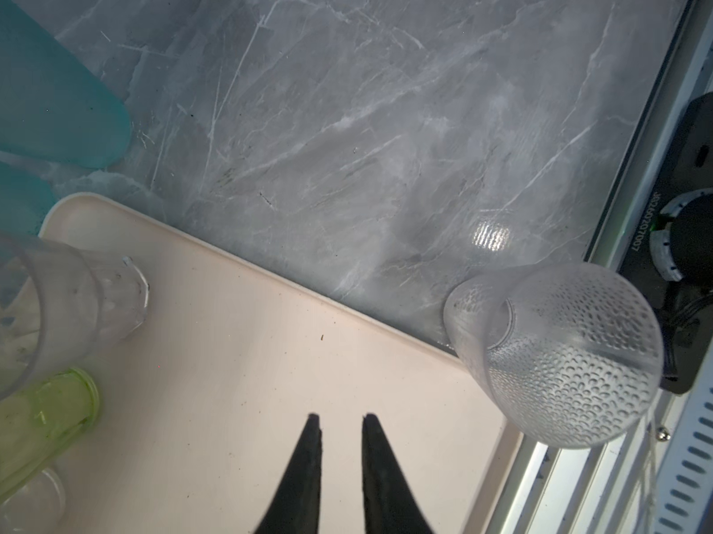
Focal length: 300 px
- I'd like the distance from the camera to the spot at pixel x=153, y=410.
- about 0.227 m
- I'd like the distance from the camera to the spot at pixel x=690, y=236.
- about 0.201 m
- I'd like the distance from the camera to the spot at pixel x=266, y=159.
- about 0.229 m
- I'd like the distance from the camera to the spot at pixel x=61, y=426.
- about 0.191 m
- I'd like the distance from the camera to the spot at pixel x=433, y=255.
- about 0.232 m
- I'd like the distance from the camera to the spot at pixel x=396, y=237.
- about 0.232 m
